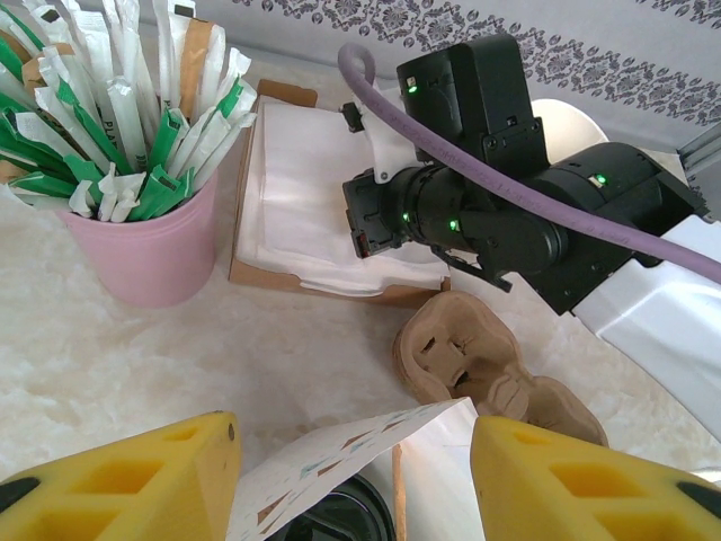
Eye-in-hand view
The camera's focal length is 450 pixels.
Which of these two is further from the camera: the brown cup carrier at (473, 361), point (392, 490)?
The brown cup carrier at (473, 361) is more distant.
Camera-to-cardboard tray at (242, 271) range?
Around 39.2 centimetres.
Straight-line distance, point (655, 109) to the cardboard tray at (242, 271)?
67.2 centimetres or so.
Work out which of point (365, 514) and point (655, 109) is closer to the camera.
That would be point (365, 514).
